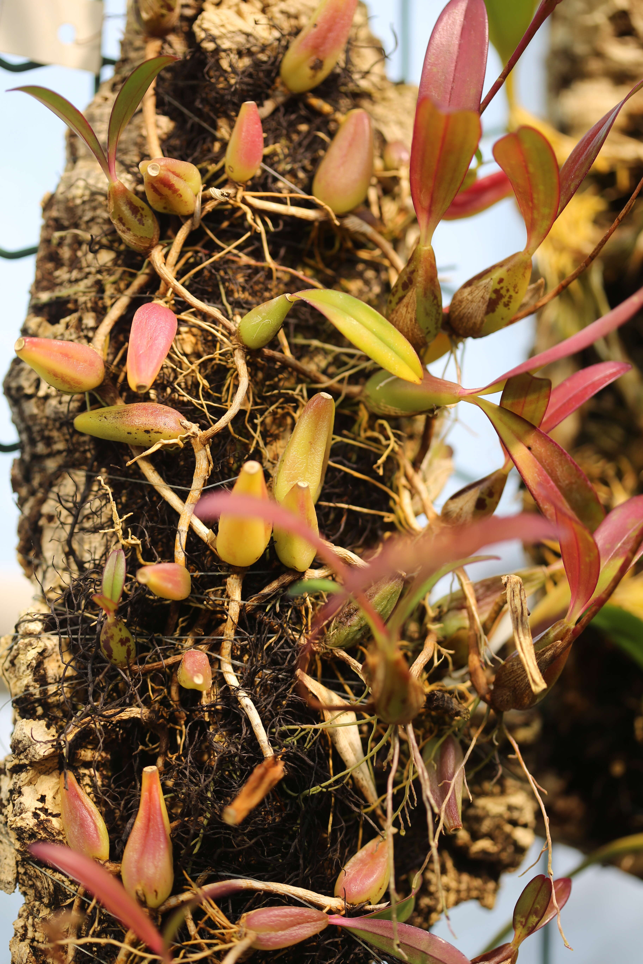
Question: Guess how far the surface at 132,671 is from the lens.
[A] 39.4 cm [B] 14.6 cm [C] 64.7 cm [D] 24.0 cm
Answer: [B] 14.6 cm

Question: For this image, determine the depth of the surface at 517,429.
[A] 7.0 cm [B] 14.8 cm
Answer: [B] 14.8 cm

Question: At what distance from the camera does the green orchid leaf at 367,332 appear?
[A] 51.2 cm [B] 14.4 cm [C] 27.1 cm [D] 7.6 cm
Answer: [B] 14.4 cm

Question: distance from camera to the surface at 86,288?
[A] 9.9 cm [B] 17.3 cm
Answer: [B] 17.3 cm

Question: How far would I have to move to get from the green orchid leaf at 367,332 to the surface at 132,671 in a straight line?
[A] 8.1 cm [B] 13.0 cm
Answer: [A] 8.1 cm

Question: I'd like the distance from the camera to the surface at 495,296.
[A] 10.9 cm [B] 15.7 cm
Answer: [B] 15.7 cm

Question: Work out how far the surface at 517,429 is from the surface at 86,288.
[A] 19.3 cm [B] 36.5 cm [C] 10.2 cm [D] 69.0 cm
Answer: [C] 10.2 cm

